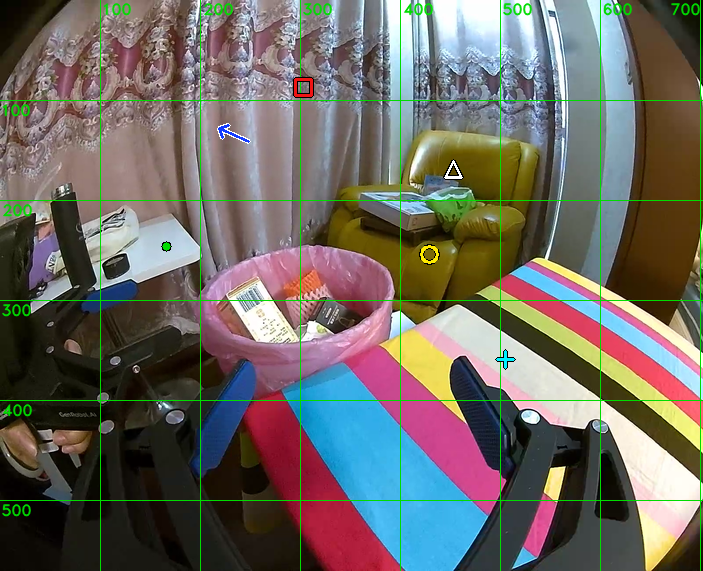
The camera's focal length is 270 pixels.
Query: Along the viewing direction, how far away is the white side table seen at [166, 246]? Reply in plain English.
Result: From the viewpoint of this photo, the white side table seen at [166, 246] is 549 millimetres away.
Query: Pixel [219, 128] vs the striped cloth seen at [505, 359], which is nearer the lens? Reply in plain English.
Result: Of pixel [219, 128] and the striped cloth seen at [505, 359], the camera is closer to the striped cloth seen at [505, 359].
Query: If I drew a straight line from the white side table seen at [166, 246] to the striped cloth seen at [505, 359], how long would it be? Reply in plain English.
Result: The white side table seen at [166, 246] and the striped cloth seen at [505, 359] sit about 717 millimetres from each other.
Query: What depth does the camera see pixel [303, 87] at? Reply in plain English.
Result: Pixel [303, 87] is at a depth of 1071 millimetres.
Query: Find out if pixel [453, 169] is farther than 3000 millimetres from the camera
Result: no
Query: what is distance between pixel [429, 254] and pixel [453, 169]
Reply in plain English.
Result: A straight line from pixel [429, 254] to pixel [453, 169] would be 751 millimetres long.
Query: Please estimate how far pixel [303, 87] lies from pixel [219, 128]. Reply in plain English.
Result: As the crow flies, pixel [303, 87] to pixel [219, 128] is 515 millimetres.
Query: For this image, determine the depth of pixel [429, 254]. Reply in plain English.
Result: From the lens, pixel [429, 254] is about 1046 millimetres away.
